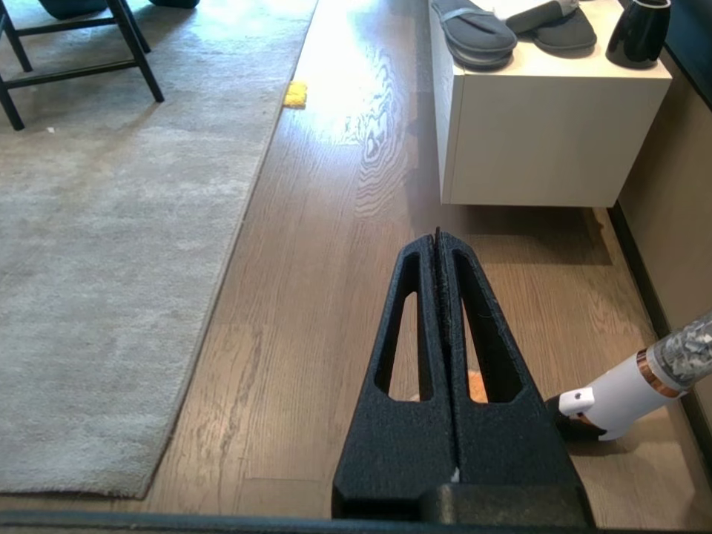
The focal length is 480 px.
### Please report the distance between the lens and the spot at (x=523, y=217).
about 1.15 m

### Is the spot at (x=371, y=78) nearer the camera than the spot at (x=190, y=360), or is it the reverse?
the spot at (x=190, y=360)

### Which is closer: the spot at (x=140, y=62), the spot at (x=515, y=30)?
the spot at (x=515, y=30)

